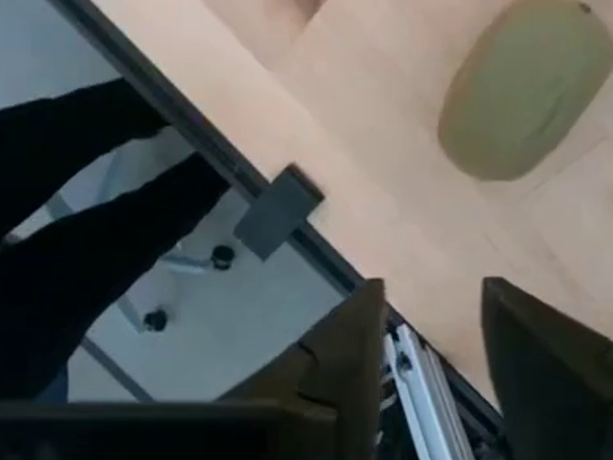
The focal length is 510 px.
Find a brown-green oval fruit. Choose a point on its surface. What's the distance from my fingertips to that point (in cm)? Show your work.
Where the fingertips would meet: at (431, 296), depth ≈ 10.9 cm
Brown-green oval fruit: at (539, 65), depth ≈ 16.3 cm
Forward = object depth - fingertip depth = 16.3 - 10.9 = 5.4 cm
Right of the fingertips ≈ 4.0 cm
Down from the fingertips ≈ -6.5 cm
Straight-line distance = √(forward² + right² + down²) = √(5.4² + 4.0² + (-6.5)²) = 9.3 cm
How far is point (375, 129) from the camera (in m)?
0.237
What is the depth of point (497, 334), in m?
0.092
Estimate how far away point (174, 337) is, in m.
1.552
